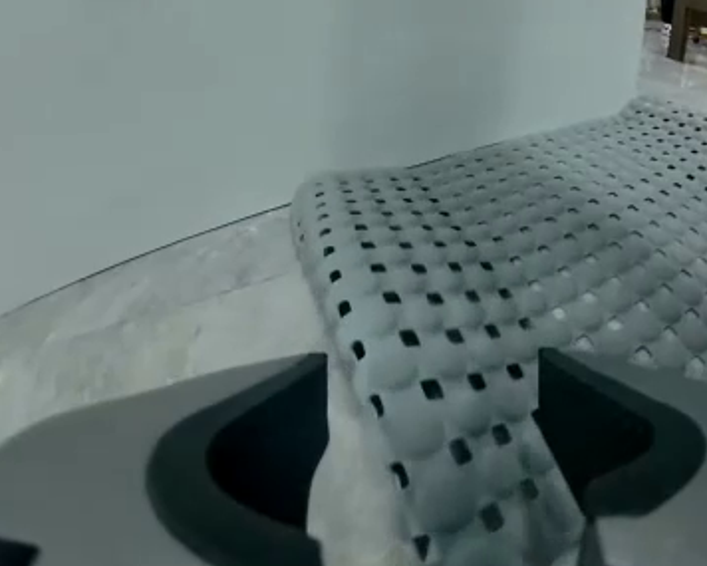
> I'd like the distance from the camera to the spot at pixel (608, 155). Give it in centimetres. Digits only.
26.5
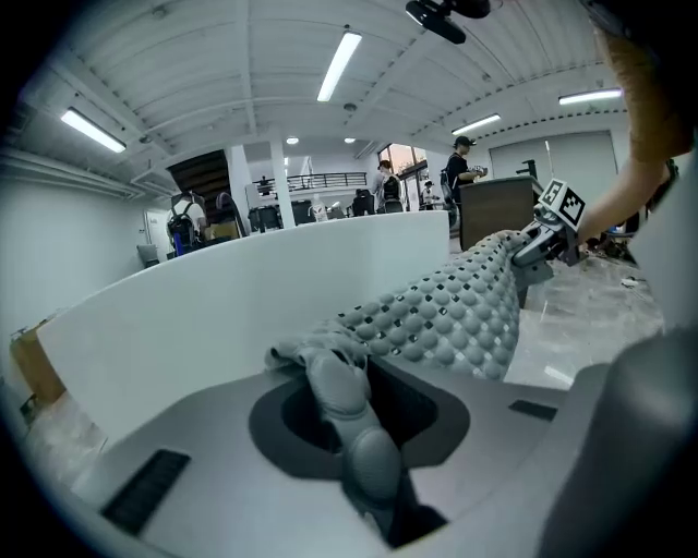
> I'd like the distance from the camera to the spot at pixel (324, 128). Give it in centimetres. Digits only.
254.7
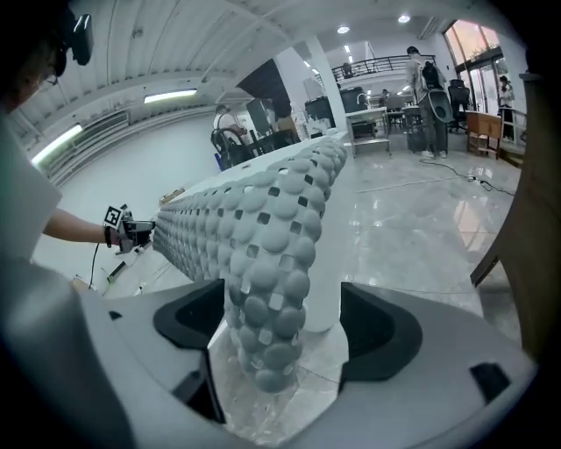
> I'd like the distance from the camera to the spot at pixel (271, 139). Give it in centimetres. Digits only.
261.0
